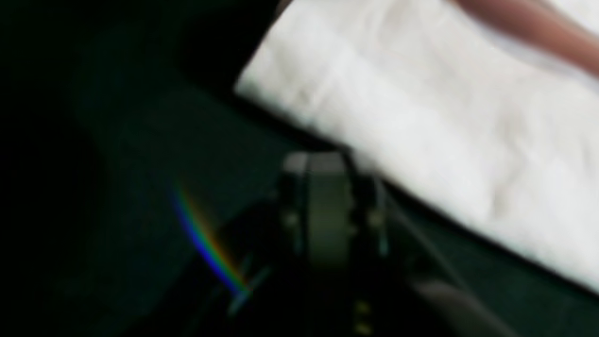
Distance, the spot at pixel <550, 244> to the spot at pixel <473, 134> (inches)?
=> roughly 1.9 in
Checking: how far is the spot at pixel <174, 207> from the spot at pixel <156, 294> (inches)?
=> roughly 1.2 in
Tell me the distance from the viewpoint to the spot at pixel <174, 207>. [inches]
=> roughly 7.0 in
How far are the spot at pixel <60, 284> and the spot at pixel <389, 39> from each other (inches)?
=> roughly 5.7 in
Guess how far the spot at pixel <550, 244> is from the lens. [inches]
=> roughly 7.1 in
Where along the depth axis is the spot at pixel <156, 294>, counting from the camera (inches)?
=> roughly 6.7 in
